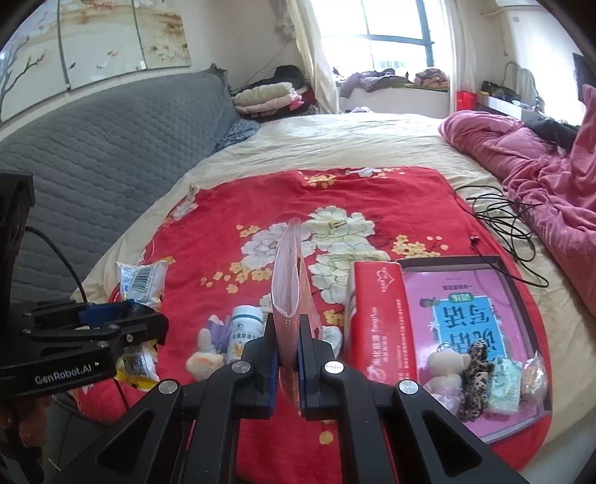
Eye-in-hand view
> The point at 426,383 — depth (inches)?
approx. 8.8 in
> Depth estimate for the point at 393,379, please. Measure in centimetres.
approx. 18.8 cm
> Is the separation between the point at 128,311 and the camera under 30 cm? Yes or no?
yes
